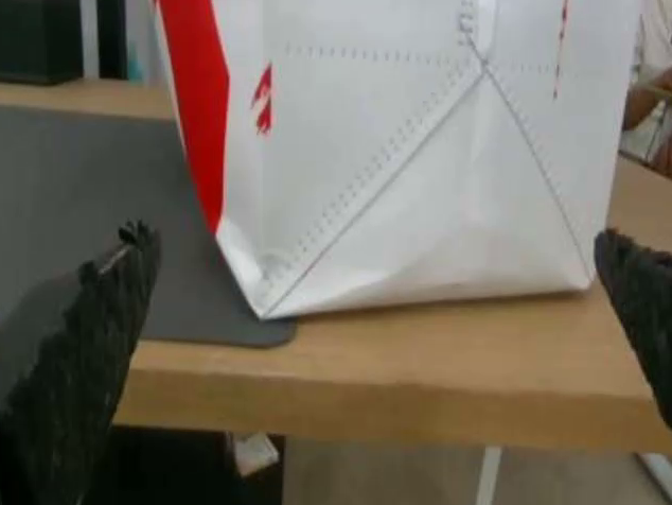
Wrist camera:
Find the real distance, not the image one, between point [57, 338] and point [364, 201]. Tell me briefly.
Somewhere around 16.1 cm.
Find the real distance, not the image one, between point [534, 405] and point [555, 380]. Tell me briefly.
Somewhere around 1.5 cm.
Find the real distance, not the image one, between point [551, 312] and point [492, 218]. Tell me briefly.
Somewhere around 5.6 cm.
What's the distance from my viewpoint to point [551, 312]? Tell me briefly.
That's 26.9 cm.
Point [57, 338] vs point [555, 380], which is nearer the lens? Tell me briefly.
Point [57, 338] sits closer.
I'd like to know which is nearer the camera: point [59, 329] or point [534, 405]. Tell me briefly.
The nearer one is point [59, 329].
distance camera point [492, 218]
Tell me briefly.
The depth is 24.7 cm.
